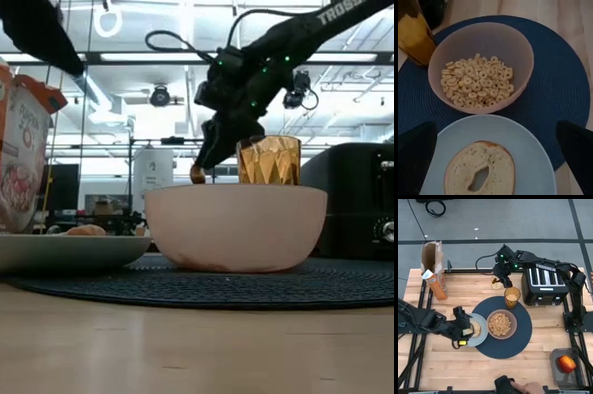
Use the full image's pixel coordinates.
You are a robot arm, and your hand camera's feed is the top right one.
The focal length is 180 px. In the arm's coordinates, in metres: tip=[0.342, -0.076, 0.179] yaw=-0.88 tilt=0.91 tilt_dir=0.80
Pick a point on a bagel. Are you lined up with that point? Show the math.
Bagel: at (478, 168)
Where the gripper would land, going straight down: (508, 170)
Offset right in the image ≈ -0.040 m
Offset up in the image ≈ 0.005 m
Image right, in the arm's axes = (cos(yaw), sin(yaw)) = (cos(-0.88), sin(-0.88)) = (0.637, -0.771)
Image up, in the arm's axes = (-sin(yaw), cos(yaw)) = (0.771, 0.637)
Move = offset right * image right + offset up * image up = -0.040 * (0.637, -0.771) + 0.005 * (0.771, 0.637) = (-0.022, 0.034) m
New position = tip + move = (0.342, -0.076) + (-0.022, 0.034) = (0.320, -0.042) m
Distance to move = sqrt((-0.022)^2 + 0.034^2) = 0.040 m
Lined up (within 0.02 m)? 0.040 >= 0.02, so no
